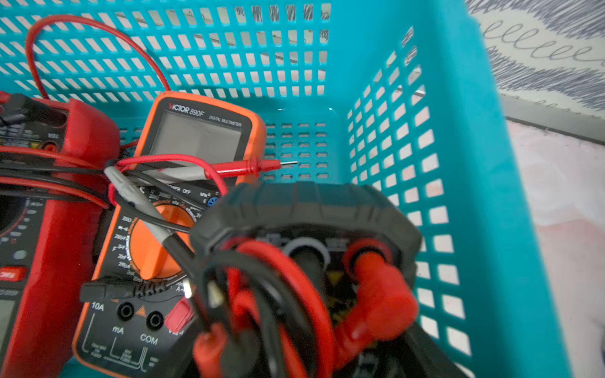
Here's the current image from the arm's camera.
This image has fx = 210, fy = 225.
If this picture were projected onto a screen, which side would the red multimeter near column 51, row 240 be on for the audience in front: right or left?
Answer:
left
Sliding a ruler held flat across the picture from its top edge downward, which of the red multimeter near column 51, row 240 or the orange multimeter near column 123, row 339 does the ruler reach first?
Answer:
the red multimeter
